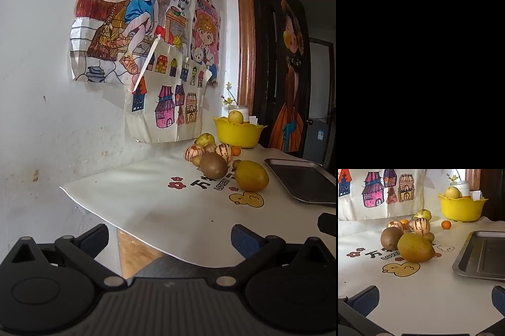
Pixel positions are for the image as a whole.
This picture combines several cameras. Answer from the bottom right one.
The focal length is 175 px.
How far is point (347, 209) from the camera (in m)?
0.435
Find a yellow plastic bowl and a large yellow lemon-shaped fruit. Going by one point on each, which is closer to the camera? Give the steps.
Yellow plastic bowl: pixel (462, 209), depth ~ 64.7 cm
Large yellow lemon-shaped fruit: pixel (416, 247), depth ~ 32.1 cm
Compare the depths: 32.1 < 64.7
Closer: large yellow lemon-shaped fruit
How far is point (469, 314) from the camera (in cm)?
20.4
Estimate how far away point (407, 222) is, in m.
0.532
